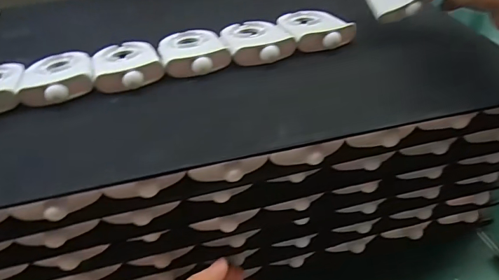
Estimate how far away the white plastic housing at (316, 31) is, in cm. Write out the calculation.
Opposite edges: (284, 29), (355, 24)
Actual size ≈ 7.0 cm
Size in the image = √((355 - 284)² + (29 - 24)²) = 71 px
Focal length ≈ 410 px
Depth = focal length × actual size / size in the image = 410 × 7.0 / 71 = 40.4 cm
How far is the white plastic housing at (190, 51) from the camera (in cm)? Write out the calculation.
Opposite edges: (158, 52), (230, 52)
Actual size ≈ 6.6 cm
Size in the image = 230 - 158 = 72 px
Depth = focal length × actual size / size in the image = 410 × 6.6 / 72 = 37.6 cm
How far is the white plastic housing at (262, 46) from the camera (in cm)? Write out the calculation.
Opposite edges: (227, 47), (292, 36)
Actual size ≈ 6.2 cm
Size in the image = √((292 - 227)² + (47 - 36)²) = 66 px
Depth = focal length × actual size / size in the image = 410 × 6.2 / 66 = 38.5 cm
